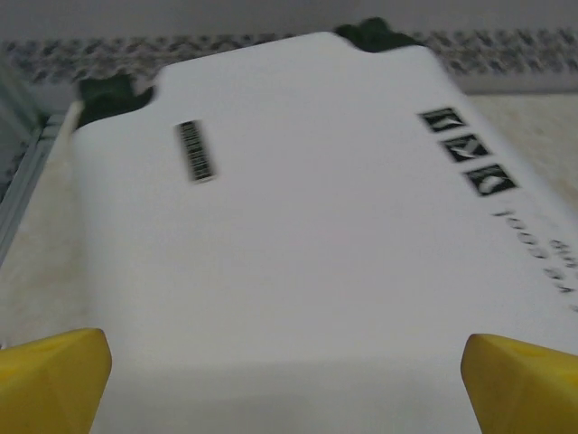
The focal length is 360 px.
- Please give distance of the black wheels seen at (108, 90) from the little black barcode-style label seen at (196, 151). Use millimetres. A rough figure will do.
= 119
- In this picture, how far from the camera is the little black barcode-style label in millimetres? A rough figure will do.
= 236
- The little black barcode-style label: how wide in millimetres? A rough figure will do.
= 14
